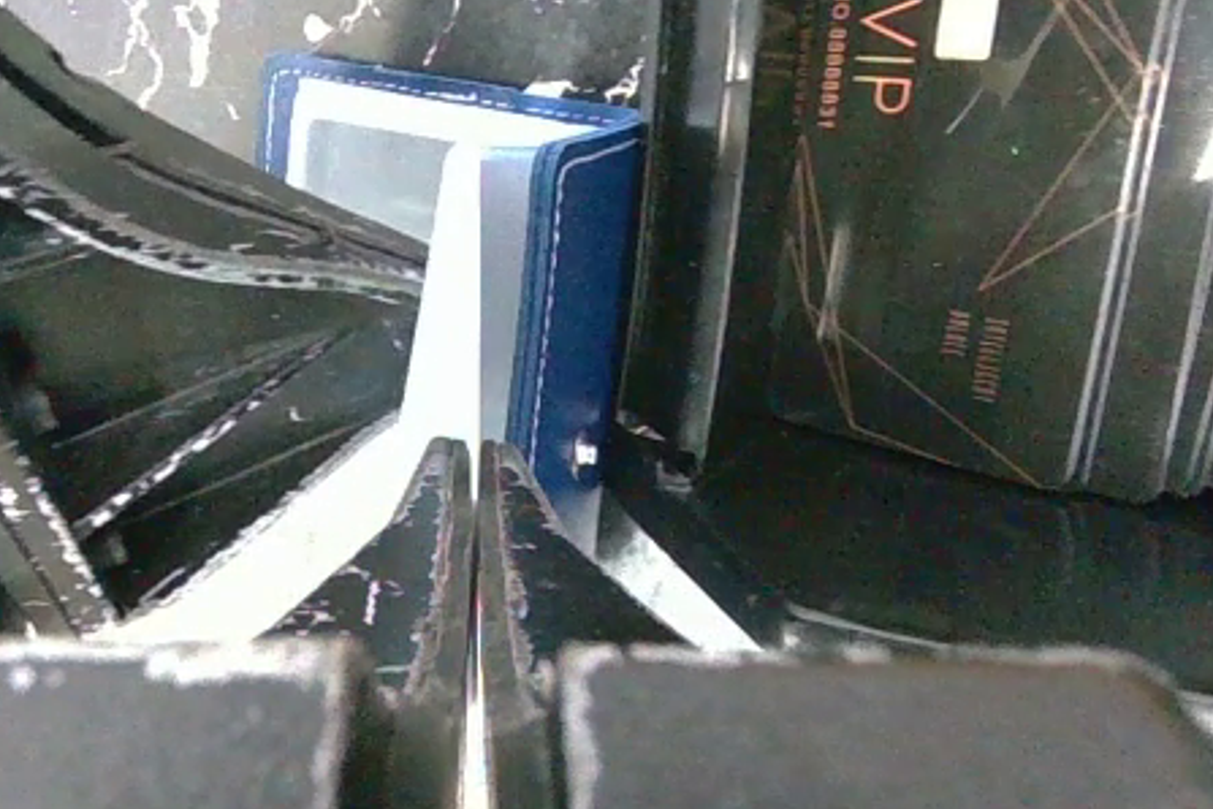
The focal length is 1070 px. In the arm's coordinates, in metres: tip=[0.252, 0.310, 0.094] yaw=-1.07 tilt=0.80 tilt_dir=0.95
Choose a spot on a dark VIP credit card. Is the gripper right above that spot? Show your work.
Dark VIP credit card: at (978, 101)
Going straight down, the gripper lands at: (581, 409)
Error right in the image ≈ 0.061 m
Error up in the image ≈ 0.053 m
Image right, in the arm's axes = (cos(yaw), sin(yaw)) = (cos(-1.07), sin(-1.07)) = (0.480, -0.877)
Image up, in the arm's axes = (-sin(yaw), cos(yaw)) = (0.877, 0.480)
Move = error right · image right + error up · image up = 0.061 · (0.480, -0.877) + 0.053 · (0.877, 0.480) = (0.076, -0.028) m
Target = tip + move = (0.252, 0.310) + (0.076, -0.028) = (0.328, 0.282) m
Length of the move = √(0.076² + (-0.028)²) = 0.081 m
Lined up (within 0.02 m)? 0.081 ≥ 0.02, so no
